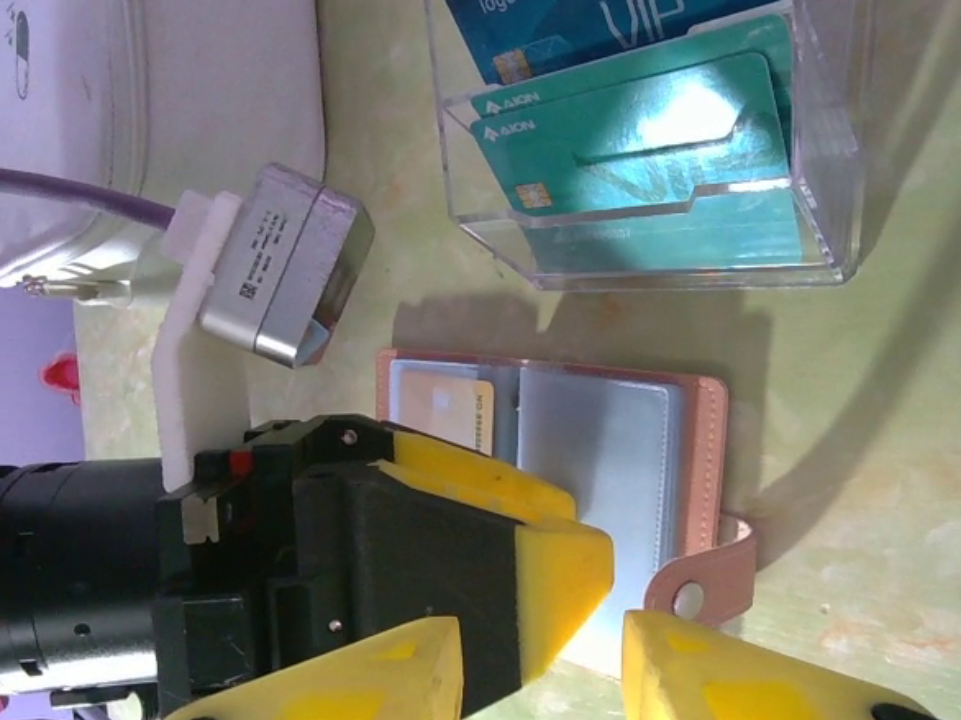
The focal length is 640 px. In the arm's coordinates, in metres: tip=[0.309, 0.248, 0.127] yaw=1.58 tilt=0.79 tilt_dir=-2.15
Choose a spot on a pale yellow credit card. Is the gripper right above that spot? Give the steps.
Pale yellow credit card: pixel (450, 409)
Where the gripper would land: (799, 511)
Gap right in the picture: about -0.125 m
Gap up in the picture: about 0.027 m
Picture right, in the arm's axes = (cos(yaw), sin(yaw)) = (cos(1.58), sin(1.58)) = (-0.009, 1.000)
Picture up, in the arm's axes = (-sin(yaw), cos(yaw)) = (-1.000, -0.009)
Move = gap right * picture right + gap up * picture up = -0.125 * (-0.009, 1.000) + 0.027 * (-1.000, -0.009) = (-0.026, -0.125) m
New position = tip + move = (0.309, 0.248) + (-0.026, -0.125) = (0.283, 0.123) m
Distance to move = sqrt((-0.026)^2 + (-0.125)^2) = 0.128 m
Lined up (within 0.02 m)? 0.128 >= 0.02, so no
